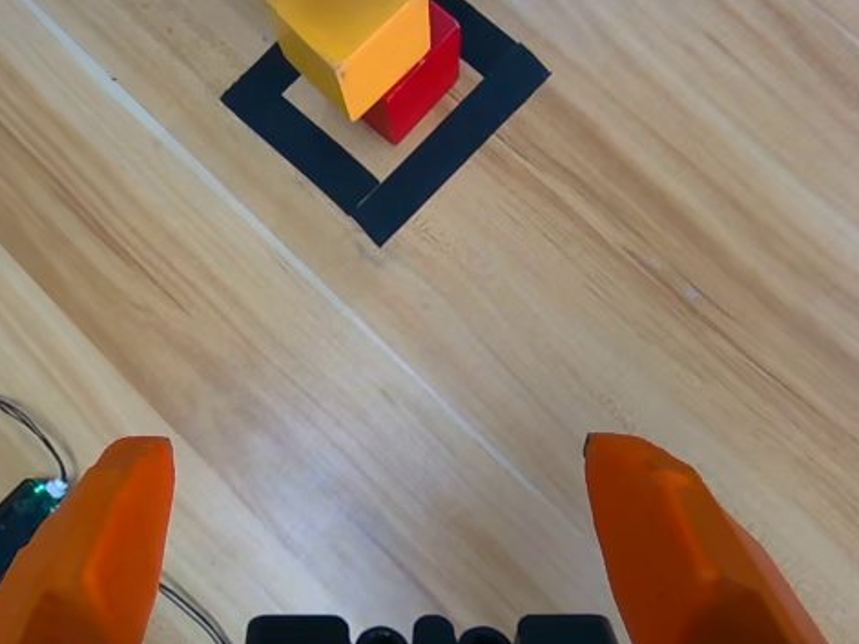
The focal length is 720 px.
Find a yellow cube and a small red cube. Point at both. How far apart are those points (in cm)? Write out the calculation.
Yellow cube: pixel (349, 22), depth ≈ 23.2 cm
Small red cube: pixel (422, 86), depth ≈ 28.2 cm
Difference across the image ≈ 2.9 cm
Depth difference = 28.2 - 23.2 = 5.0 cm
Distance = sqrt(difference across the image^2 + depth difference^2) = sqrt(2.9^2 + 5.0^2) = 5.8 cm
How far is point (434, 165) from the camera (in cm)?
30.4
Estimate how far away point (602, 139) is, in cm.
29.4
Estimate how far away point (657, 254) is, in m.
0.29
